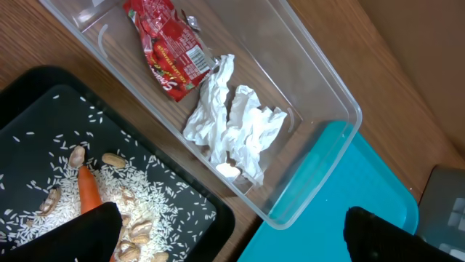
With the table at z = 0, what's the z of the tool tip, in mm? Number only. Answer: 218
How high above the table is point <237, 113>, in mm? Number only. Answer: 20
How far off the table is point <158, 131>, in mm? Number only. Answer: 0
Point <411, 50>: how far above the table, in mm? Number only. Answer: 31
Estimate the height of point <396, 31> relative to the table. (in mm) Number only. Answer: 27
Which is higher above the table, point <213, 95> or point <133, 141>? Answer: point <213, 95>
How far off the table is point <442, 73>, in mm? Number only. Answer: 55
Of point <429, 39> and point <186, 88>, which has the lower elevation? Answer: point <186, 88>
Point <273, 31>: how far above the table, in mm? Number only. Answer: 64
